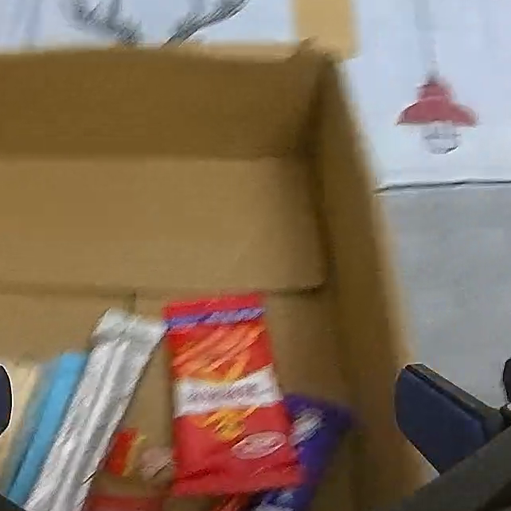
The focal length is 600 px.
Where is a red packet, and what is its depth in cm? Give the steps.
Position in the image: (224, 387)
Edges: (172, 404), (280, 392)
Span in the image = sqrt((280 - 172)^2 + (404 - 392)^2) = 109 px
Real span: about 5.7 cm
Distance from the camera = focal length * real span / span in the image = 600 * 5.7 / 109 = 31.4 cm
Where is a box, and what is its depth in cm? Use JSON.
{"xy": [351, 140], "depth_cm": 34.3}
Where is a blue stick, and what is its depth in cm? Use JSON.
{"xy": [48, 427], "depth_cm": 29.6}
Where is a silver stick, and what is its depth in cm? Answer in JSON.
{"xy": [96, 411], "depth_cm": 30.3}
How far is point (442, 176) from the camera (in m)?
0.486
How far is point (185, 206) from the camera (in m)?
0.431
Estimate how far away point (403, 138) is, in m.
0.500
